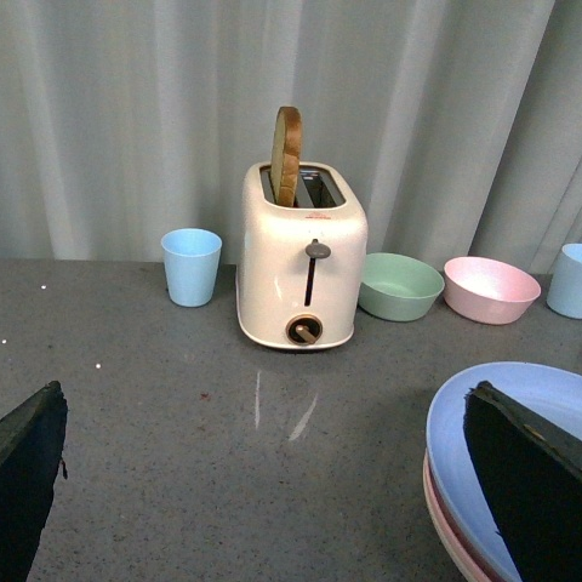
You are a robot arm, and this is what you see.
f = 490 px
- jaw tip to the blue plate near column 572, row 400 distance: 43 centimeters
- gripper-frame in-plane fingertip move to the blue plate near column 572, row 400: right: 29 centimeters, down: 21 centimeters
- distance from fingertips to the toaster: 40 centimeters
